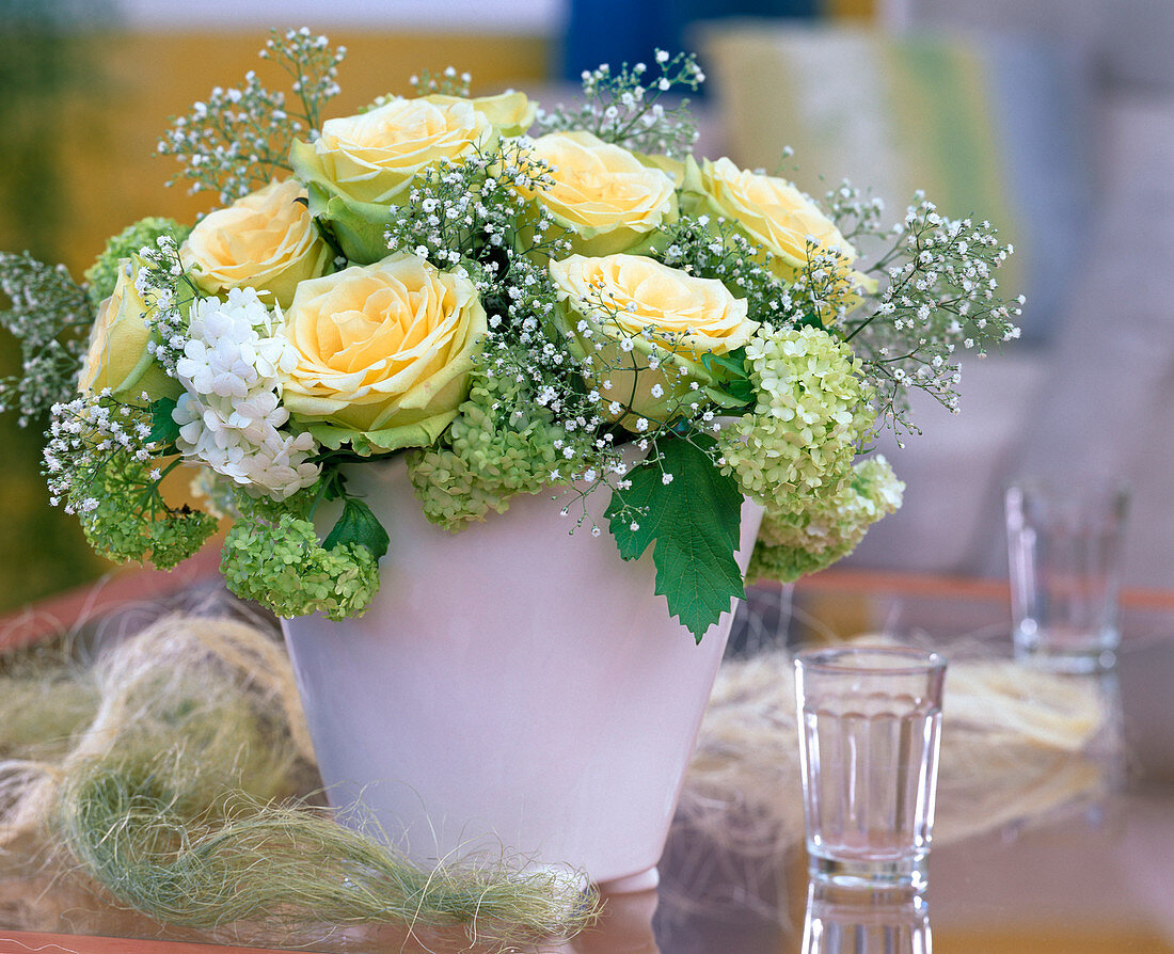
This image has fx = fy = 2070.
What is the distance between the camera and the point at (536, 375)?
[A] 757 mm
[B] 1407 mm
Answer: A
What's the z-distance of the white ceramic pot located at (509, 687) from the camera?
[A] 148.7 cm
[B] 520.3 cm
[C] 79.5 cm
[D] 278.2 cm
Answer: C
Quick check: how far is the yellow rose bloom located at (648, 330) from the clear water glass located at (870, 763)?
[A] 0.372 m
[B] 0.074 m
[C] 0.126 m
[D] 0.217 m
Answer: D
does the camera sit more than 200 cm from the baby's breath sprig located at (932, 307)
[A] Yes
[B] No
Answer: B
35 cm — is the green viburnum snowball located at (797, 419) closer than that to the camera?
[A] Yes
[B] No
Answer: B
